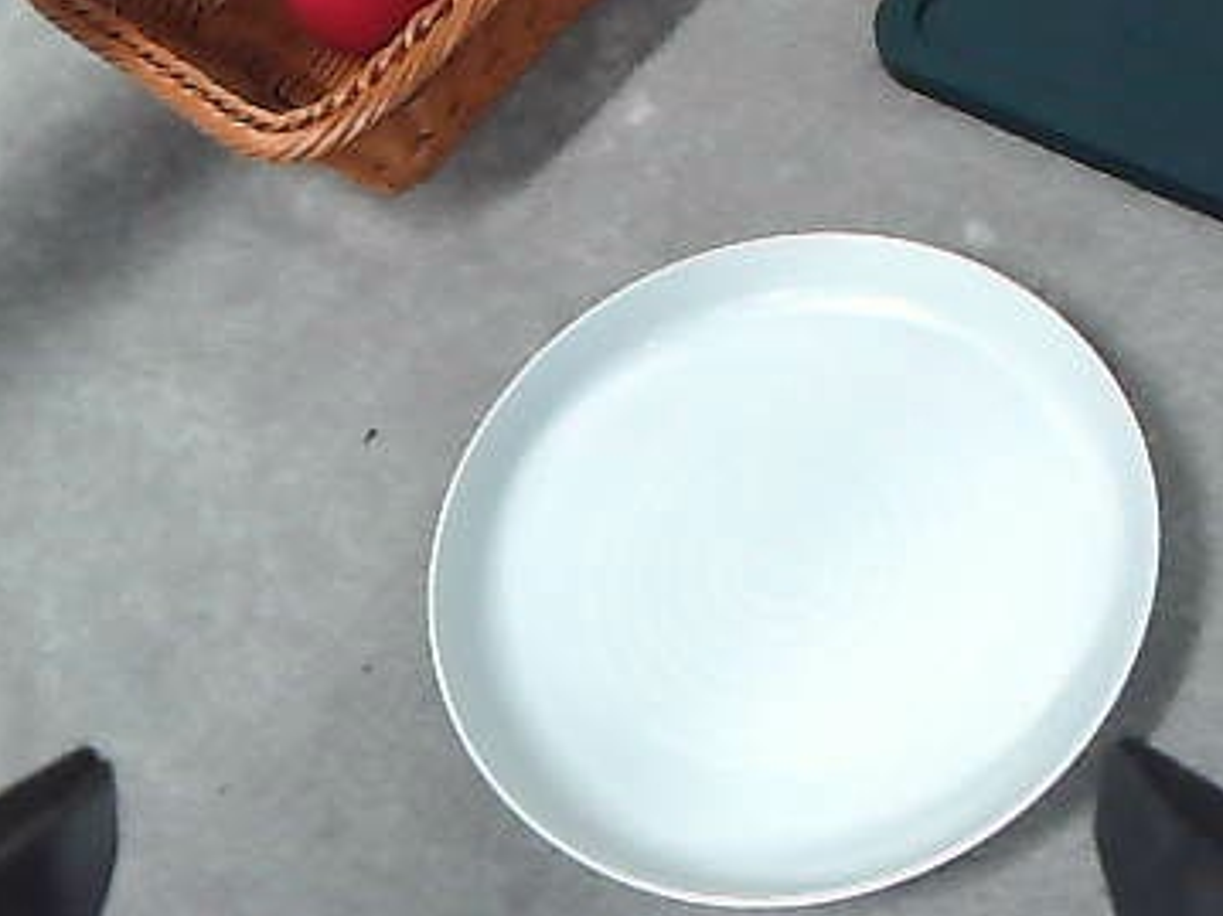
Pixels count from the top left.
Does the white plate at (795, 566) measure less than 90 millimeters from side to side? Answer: No
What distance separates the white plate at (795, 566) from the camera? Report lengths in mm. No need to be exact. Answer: 396 millimeters
